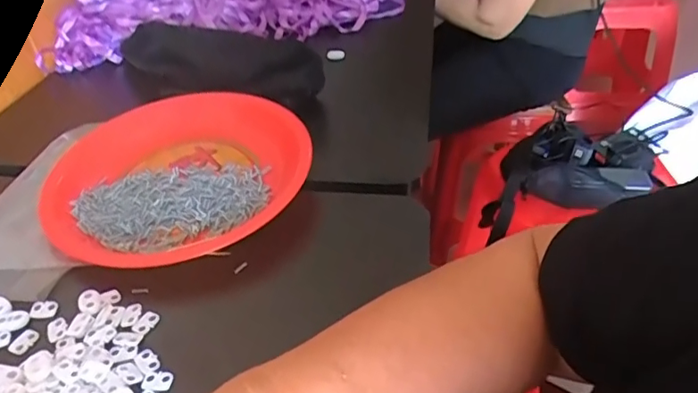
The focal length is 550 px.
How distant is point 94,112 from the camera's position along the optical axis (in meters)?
0.727

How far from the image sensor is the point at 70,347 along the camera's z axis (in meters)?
0.363

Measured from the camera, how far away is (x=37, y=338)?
374 millimetres

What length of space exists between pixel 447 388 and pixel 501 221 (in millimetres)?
674

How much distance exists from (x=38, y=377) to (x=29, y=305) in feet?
0.246

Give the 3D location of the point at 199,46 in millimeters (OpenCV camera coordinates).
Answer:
(-161, -161, 591)

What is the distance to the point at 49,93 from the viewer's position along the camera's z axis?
704 millimetres

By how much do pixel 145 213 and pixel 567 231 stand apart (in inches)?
12.75

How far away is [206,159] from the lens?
0.518 metres

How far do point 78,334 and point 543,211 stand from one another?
0.730m

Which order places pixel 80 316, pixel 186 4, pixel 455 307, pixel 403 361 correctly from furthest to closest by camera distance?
pixel 186 4, pixel 80 316, pixel 455 307, pixel 403 361

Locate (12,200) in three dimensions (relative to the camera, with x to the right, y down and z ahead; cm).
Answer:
(-29.9, 0.4, 48.7)

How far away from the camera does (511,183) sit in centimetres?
85.6

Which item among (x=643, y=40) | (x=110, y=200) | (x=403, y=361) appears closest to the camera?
(x=403, y=361)

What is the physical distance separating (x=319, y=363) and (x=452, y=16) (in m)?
0.934

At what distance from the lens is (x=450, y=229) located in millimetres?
1387

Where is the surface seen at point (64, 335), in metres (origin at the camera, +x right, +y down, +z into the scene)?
(-0.194, 0.095, 0.373)

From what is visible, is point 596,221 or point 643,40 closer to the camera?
point 596,221

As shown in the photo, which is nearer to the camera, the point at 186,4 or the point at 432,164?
the point at 186,4

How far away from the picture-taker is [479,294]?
31.7 centimetres

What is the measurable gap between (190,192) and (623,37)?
1.640 meters

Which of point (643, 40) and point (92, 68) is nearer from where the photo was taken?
point (92, 68)

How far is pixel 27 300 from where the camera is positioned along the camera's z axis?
1.305ft
